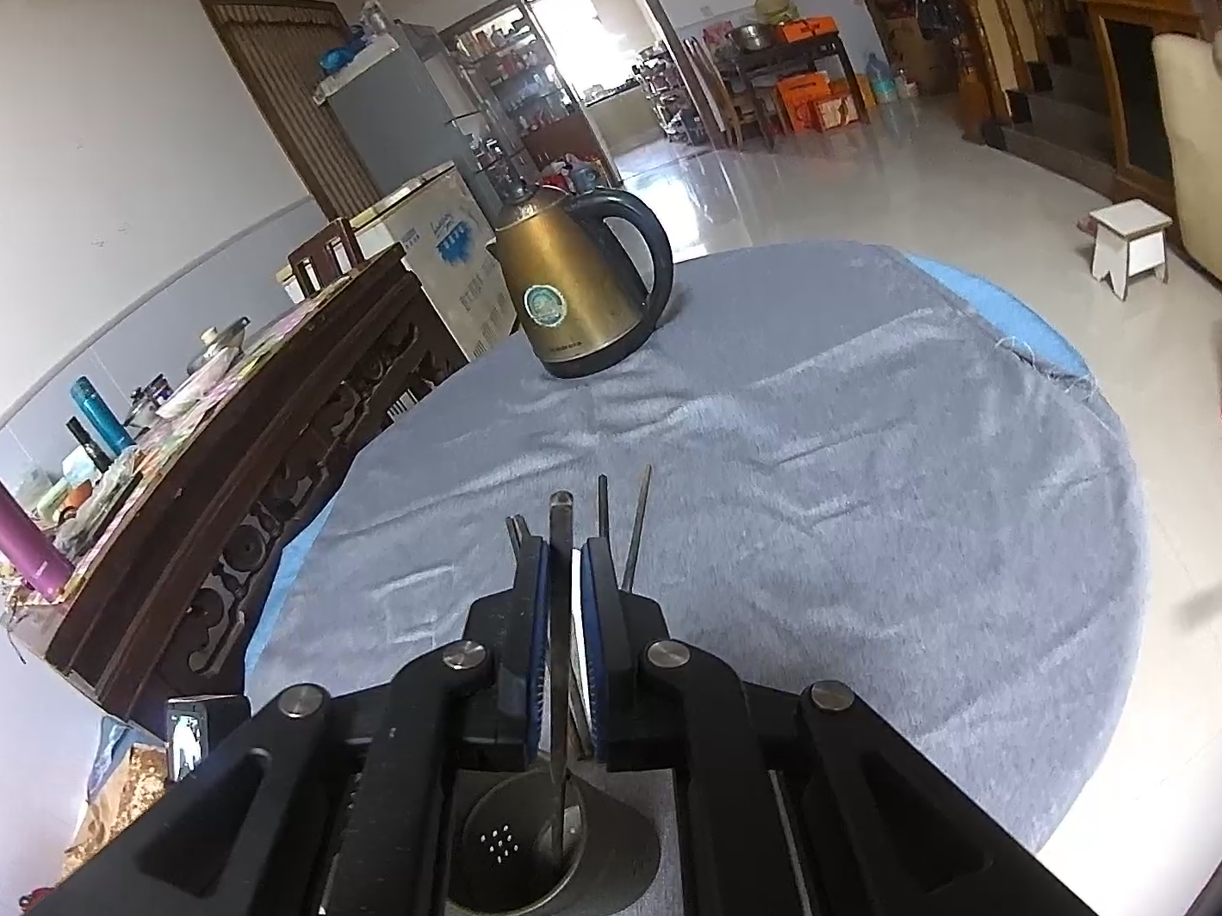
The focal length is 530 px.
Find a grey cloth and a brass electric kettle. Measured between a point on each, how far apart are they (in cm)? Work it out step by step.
Grey cloth: pixel (894, 510), depth ≈ 29.3 cm
Brass electric kettle: pixel (579, 293), depth ≈ 57.7 cm
Gap in the image plane ≈ 27.8 cm
Depth gap = 57.7 − 29.3 = 28.4 cm
Distance = √(gap in the image plane² + depth gap²) = √(27.8² + 28.4²) = 39.7 cm
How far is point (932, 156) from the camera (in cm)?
212.7
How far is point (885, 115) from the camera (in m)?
2.998
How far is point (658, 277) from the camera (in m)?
0.581
